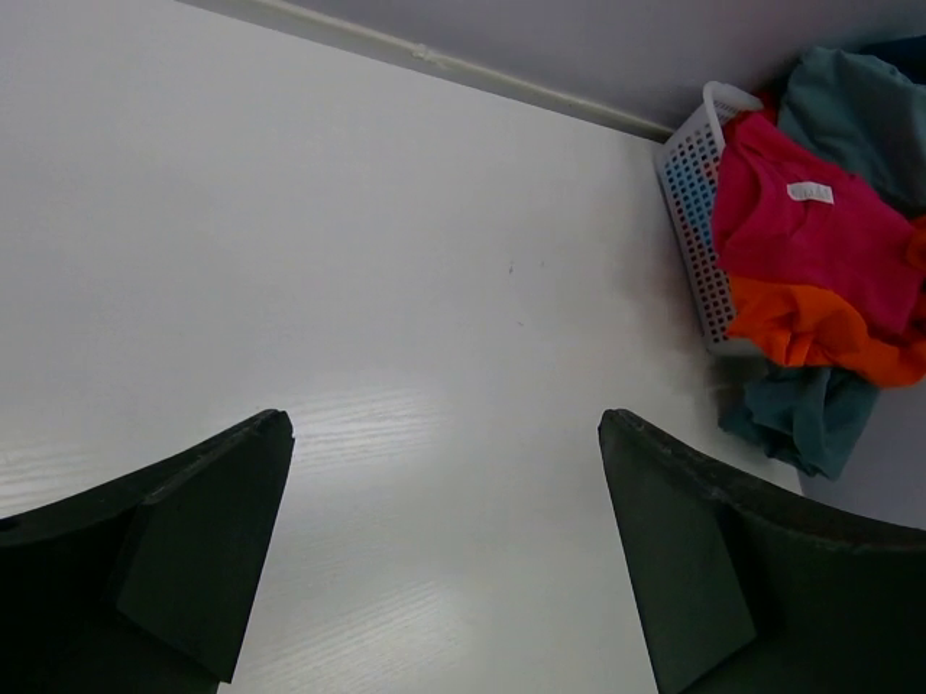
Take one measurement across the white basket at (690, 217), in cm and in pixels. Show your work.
True span ≈ 30.2 cm
Opposite edges: (705, 344), (708, 82)
Span in the image = √((708 − 705)² + (344 − 82)²) = 262 px
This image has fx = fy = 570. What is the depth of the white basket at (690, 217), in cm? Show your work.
Depth = focal length × true span / span in the image = 570 × 30.2 / 262 = 65.7 cm
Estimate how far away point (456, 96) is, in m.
0.537
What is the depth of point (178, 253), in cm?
35.1
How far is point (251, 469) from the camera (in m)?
0.122
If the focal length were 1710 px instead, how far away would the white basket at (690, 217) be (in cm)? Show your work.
Depth = focal length × true span / span in the image = 1710 × 30.2 / 262 = 197.1 cm
